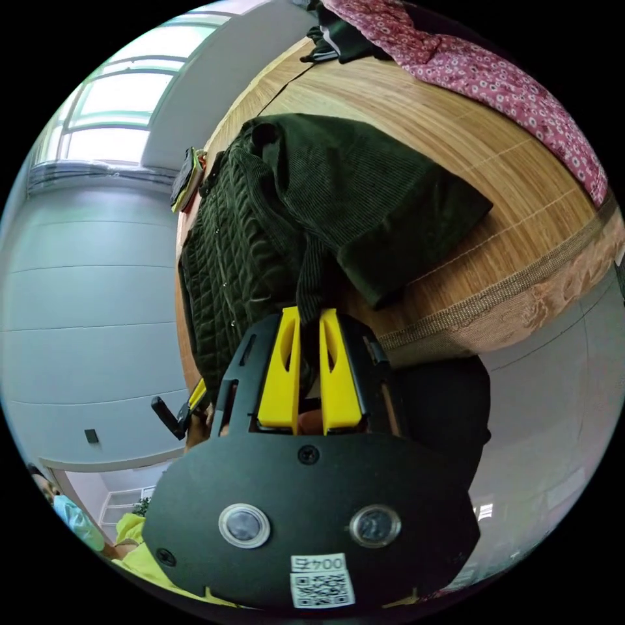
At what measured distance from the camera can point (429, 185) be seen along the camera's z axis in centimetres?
10.5

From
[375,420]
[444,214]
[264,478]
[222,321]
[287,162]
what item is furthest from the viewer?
[222,321]

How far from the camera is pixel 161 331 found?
1002mm

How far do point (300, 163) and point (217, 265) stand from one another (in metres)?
0.266

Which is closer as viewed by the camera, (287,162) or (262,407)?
(262,407)

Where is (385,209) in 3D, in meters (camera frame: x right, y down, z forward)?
(0.061, -0.094, 0.135)

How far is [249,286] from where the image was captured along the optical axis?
235 mm

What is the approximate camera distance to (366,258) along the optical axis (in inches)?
5.61

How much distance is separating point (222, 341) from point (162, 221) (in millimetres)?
1747

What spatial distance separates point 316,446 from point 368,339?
59mm

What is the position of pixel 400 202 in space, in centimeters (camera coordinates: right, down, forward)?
(7.2, -9.6, 12.5)

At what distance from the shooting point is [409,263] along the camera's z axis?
133 mm

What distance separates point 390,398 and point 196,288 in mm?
515

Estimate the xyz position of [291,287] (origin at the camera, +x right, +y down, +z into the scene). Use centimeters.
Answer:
(-2.6, -3.4, 20.3)

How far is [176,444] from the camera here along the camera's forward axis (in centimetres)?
84.1

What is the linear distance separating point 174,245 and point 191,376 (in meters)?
1.318

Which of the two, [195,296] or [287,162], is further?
[195,296]

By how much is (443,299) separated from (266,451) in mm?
149

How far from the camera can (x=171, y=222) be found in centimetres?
124.8

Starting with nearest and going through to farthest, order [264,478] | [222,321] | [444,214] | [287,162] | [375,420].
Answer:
1. [264,478]
2. [375,420]
3. [444,214]
4. [287,162]
5. [222,321]

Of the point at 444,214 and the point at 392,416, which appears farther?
the point at 444,214

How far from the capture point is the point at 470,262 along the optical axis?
0.104 meters

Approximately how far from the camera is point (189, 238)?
19.06 inches
